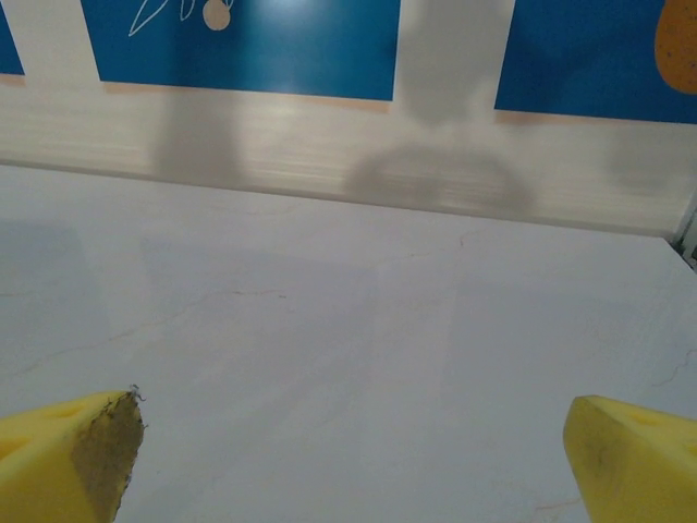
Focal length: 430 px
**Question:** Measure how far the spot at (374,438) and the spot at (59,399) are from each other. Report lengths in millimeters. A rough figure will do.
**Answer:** roughly 210mm

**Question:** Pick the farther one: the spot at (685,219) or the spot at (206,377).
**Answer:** the spot at (685,219)

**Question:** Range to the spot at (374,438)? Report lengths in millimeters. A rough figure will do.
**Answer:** roughly 265mm

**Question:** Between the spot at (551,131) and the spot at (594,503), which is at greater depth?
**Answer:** the spot at (551,131)

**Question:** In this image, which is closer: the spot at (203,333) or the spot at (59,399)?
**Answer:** the spot at (59,399)

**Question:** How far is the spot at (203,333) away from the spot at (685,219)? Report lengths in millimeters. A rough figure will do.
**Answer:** roughly 584mm

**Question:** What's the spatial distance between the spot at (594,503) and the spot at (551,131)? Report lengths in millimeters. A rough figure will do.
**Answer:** roughly 517mm

